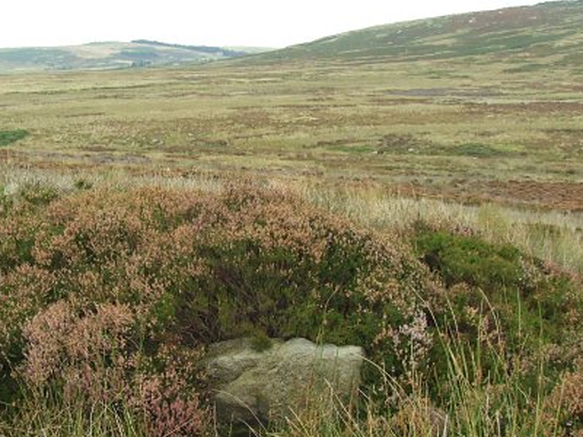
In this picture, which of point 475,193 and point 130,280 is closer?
point 130,280

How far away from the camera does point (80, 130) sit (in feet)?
179

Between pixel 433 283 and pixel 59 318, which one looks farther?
pixel 433 283

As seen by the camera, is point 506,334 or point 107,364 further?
point 506,334

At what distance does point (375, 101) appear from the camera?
7891 centimetres

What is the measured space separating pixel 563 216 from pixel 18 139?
135ft

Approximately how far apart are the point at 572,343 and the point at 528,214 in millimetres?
16681

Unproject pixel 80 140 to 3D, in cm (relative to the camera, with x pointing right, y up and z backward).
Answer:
(-1625, 604, -4883)

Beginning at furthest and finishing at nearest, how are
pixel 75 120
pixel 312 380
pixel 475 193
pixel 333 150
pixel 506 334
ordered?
pixel 75 120, pixel 333 150, pixel 475 193, pixel 506 334, pixel 312 380

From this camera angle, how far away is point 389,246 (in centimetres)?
518

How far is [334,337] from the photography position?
4261 millimetres

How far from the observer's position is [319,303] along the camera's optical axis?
451 centimetres

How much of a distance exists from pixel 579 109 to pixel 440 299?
67.8 metres

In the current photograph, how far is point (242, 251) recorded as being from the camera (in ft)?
15.5

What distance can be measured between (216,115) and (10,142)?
23280 mm

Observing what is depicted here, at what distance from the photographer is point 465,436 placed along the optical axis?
3.65 metres

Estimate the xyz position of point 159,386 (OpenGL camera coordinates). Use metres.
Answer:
(-0.77, -0.98, -3.75)

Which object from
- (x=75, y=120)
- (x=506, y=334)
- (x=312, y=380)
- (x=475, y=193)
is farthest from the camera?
(x=75, y=120)

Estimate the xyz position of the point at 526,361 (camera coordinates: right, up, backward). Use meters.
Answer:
(1.41, -0.88, -4.29)

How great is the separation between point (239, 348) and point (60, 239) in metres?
1.88

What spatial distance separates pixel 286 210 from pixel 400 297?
1.27m

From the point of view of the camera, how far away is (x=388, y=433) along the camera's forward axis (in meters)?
3.47

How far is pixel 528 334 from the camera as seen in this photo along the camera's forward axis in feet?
15.5
